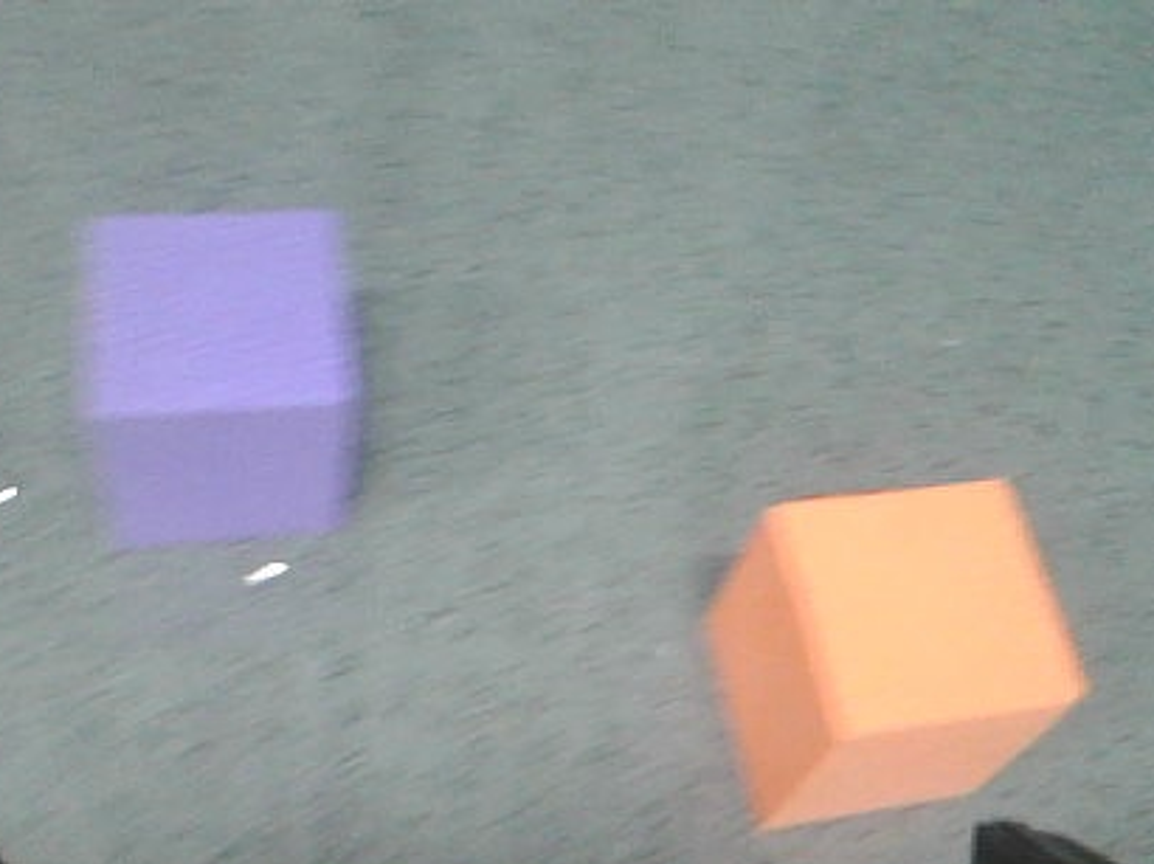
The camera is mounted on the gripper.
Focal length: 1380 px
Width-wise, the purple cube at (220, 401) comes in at 6.3 cm.
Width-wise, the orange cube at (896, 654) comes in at 8.5 cm.
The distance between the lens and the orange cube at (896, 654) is 31.1 cm.
